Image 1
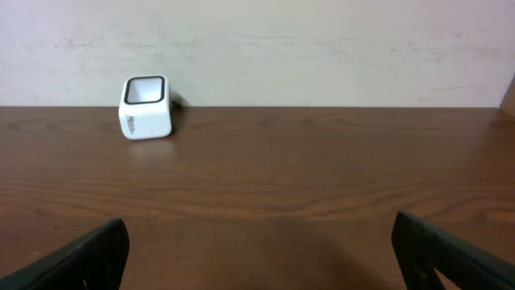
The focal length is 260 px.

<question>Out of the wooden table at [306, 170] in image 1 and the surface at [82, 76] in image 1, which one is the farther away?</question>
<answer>The surface at [82, 76] in image 1</answer>
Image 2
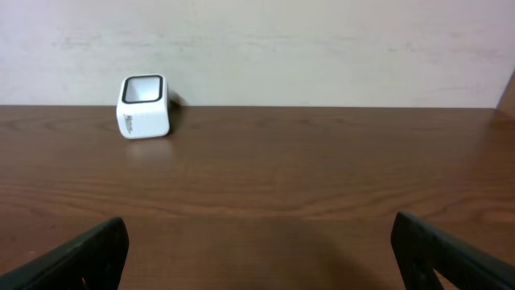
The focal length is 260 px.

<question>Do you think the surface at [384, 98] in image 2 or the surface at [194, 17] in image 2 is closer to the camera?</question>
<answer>The surface at [194, 17] in image 2</answer>
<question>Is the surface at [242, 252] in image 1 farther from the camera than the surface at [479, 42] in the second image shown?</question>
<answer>No</answer>
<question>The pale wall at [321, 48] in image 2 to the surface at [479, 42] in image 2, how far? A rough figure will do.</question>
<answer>13 inches</answer>
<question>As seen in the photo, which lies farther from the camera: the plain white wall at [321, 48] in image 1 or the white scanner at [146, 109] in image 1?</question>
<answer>The plain white wall</answer>
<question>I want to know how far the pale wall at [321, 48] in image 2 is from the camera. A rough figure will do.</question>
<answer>21 inches</answer>
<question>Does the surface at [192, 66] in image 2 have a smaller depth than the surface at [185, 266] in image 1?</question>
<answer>No</answer>
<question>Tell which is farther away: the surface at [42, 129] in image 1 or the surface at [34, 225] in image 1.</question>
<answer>The surface at [42, 129] in image 1</answer>
